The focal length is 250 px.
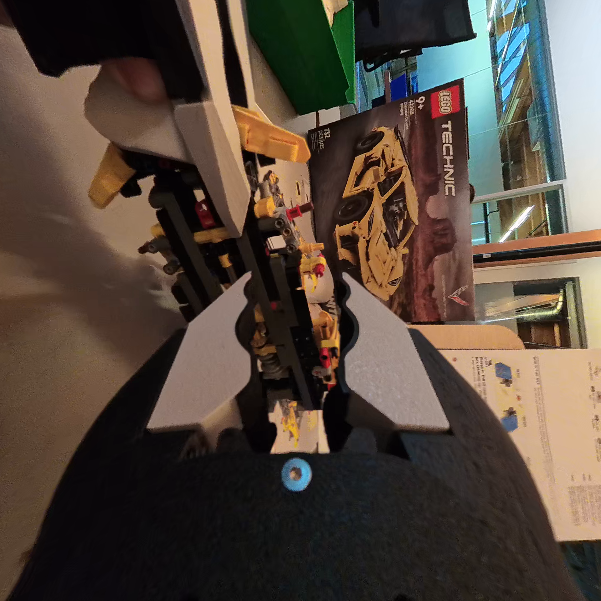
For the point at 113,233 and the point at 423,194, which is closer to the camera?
the point at 113,233

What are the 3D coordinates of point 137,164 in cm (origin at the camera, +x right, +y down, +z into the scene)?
(-8.1, -6.7, 12.5)

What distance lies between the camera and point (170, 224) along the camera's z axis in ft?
0.461

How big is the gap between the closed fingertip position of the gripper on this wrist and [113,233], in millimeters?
135

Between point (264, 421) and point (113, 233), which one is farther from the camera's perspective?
point (264, 421)

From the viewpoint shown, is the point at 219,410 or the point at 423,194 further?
the point at 423,194

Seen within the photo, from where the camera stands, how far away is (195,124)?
93 millimetres

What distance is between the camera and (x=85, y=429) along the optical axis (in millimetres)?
155

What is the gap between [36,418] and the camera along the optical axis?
0.448ft

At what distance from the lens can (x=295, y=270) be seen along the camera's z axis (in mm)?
154

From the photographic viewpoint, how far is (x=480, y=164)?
11.862ft

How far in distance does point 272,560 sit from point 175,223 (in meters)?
0.146

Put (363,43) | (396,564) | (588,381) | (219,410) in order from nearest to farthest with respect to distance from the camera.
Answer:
(396,564) < (219,410) < (588,381) < (363,43)

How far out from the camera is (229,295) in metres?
0.111

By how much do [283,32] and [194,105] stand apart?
0.372 m

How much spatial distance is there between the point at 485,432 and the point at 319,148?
20.95 inches

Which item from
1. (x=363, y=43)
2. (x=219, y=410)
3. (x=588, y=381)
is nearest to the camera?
(x=219, y=410)

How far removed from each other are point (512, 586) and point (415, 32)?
1363 mm

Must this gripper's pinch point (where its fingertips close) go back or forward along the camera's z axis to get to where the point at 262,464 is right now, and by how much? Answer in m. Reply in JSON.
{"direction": "back", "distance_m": 0.101}

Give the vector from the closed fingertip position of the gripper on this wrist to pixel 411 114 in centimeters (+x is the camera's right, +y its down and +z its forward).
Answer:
(18.7, -29.5, 26.9)

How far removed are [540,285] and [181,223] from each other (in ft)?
14.768

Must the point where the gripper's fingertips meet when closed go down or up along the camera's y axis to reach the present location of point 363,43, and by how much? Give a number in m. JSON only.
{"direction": "up", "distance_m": 0.883}

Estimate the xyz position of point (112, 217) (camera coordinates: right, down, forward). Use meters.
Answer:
(-0.131, -0.058, 0.176)

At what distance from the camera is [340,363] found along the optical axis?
0.078 m

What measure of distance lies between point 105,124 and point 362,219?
1.368 feet

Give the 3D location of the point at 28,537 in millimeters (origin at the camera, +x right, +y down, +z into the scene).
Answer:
(-141, 124, 131)

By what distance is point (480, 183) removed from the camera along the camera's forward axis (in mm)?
3604
